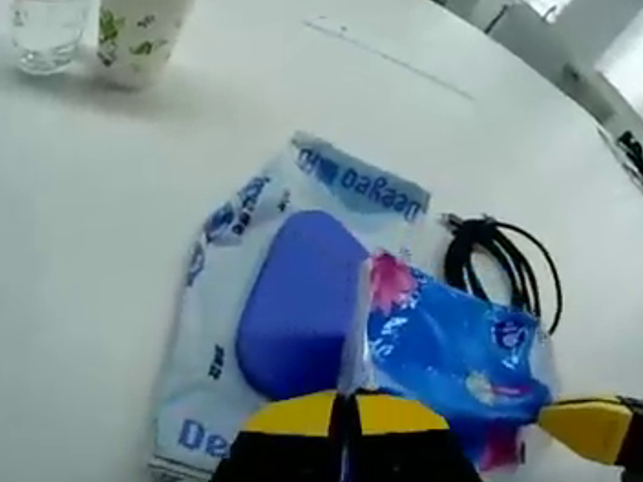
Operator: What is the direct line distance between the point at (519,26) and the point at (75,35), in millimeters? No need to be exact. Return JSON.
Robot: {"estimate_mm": 2427}
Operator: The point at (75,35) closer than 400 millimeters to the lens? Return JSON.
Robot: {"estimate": true}
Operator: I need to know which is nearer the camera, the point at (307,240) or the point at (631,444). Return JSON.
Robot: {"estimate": "point at (631,444)"}
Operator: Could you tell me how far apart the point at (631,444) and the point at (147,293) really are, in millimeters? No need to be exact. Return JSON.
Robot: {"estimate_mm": 235}
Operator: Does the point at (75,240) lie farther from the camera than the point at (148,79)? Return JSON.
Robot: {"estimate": false}
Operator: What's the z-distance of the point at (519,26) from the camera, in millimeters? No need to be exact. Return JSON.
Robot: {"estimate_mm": 1848}
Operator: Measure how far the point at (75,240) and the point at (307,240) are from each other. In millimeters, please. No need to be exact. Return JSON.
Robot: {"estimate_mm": 126}
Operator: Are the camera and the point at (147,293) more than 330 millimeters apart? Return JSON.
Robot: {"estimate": false}
